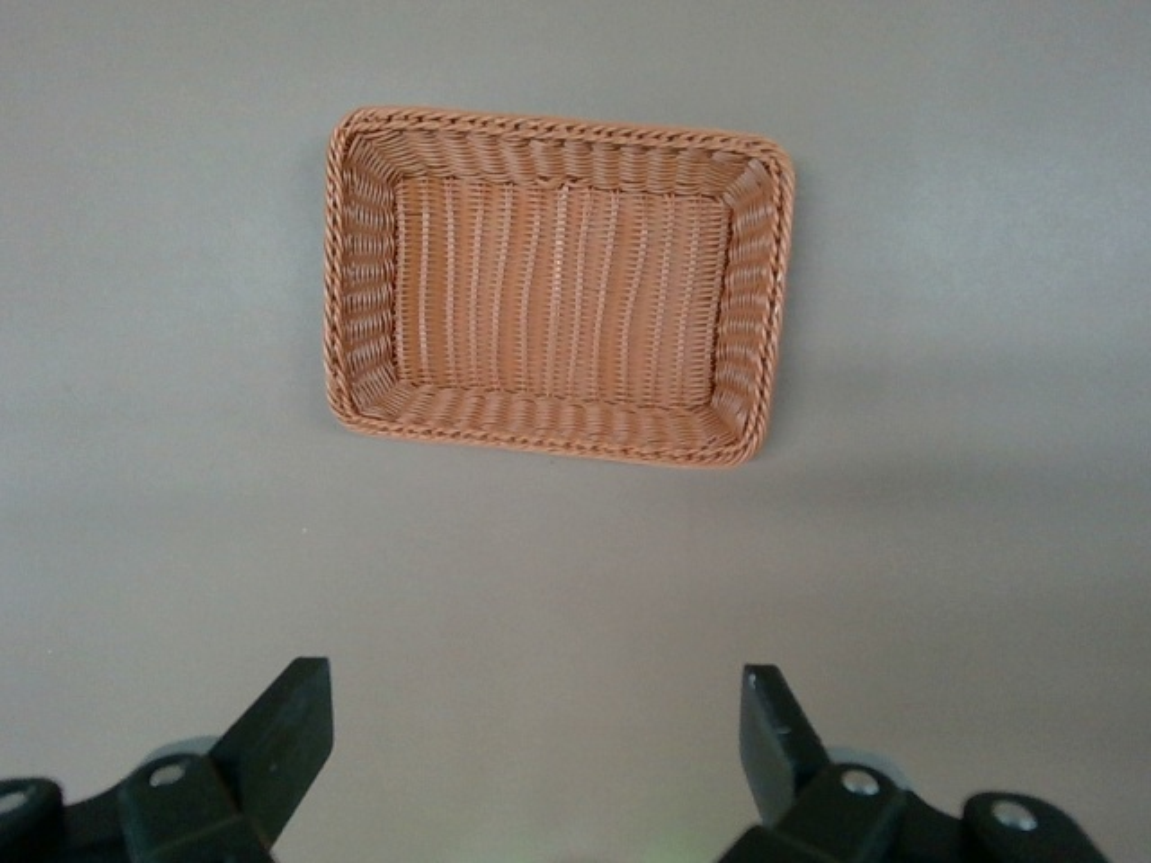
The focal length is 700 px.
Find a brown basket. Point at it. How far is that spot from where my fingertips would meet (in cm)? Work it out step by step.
Where the fingertips would meet: pixel (537, 702), depth ≈ 16.4 cm
Brown basket: pixel (362, 270), depth ≈ 55.5 cm
Ahead = object depth - fingertip depth = 55.5 - 16.4 = 39.1 cm
Right of the fingertips ≈ -16.4 cm
Down from the fingertips ≈ -19.7 cm
Total distance = sqrt(ahead^2 + right^2 + down^2) = sqrt(39.1^2 + (-16.4)^2 + (-19.7)^2) = 46.8 cm
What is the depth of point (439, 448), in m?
0.61
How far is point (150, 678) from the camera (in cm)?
66.9
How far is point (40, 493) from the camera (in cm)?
64.1
